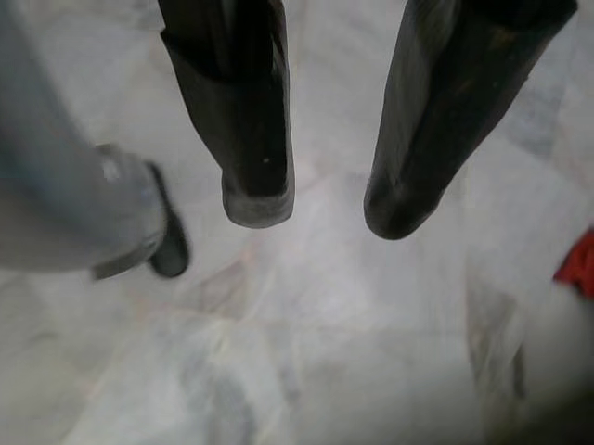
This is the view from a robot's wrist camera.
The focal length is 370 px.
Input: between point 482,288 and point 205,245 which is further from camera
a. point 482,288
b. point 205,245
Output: a
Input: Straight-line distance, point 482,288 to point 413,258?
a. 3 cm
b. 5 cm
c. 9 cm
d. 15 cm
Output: d
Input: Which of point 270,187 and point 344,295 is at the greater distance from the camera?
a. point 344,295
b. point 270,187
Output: a
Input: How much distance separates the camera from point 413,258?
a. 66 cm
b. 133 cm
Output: a
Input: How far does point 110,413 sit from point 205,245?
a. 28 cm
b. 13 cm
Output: a
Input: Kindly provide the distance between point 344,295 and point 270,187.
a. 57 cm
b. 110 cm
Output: a
